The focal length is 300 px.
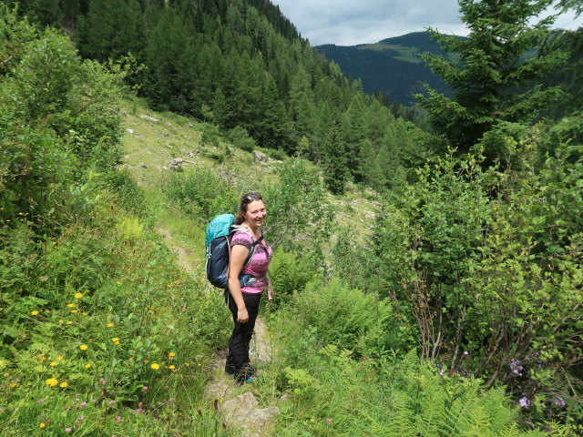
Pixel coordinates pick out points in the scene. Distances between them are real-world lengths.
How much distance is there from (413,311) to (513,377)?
113cm

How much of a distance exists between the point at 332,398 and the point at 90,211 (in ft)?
13.2

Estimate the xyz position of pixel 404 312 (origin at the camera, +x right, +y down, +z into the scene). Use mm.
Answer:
(1579, 1312, 4152)

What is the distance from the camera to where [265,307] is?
5.52 m

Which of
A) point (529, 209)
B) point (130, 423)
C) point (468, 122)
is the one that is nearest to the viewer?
point (130, 423)

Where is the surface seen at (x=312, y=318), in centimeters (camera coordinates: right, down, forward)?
(36, 169, 505)

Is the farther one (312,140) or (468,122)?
(312,140)

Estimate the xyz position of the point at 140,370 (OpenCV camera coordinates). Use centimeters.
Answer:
(-123, 124, 242)

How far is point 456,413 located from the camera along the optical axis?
2.25 m

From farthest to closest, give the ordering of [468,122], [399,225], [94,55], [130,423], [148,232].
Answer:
[94,55] > [468,122] > [148,232] > [399,225] > [130,423]

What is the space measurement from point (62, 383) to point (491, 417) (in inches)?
127

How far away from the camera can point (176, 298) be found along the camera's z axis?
154 inches

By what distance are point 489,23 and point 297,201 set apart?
6.61m

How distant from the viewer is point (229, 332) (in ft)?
13.6

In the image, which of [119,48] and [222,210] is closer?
[222,210]

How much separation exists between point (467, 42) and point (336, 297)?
25.9 feet

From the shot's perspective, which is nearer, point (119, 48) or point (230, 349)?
point (230, 349)

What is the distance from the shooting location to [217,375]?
342 centimetres

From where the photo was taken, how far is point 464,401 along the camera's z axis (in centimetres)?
241

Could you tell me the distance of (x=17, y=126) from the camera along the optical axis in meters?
3.85

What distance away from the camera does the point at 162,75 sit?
44.8 metres

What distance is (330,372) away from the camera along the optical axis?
3.44 m

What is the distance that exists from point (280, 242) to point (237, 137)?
38.7 meters
